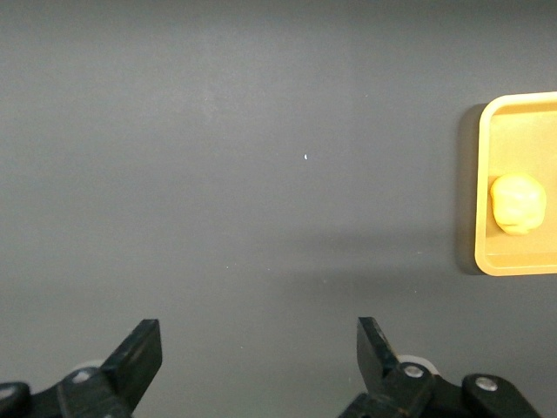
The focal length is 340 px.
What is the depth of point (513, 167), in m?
0.497
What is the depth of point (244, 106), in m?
0.498
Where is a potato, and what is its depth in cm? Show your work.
Location: (518, 204)
Opposite edges: (518, 173), (518, 235)
Size in the image = 235 − 173 = 62 px
True size ≈ 8.8 cm
Distance from the camera = focal length × true size ÷ size in the image = 340 × 8.8 ÷ 62 = 48.3 cm
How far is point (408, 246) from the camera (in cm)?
52.6
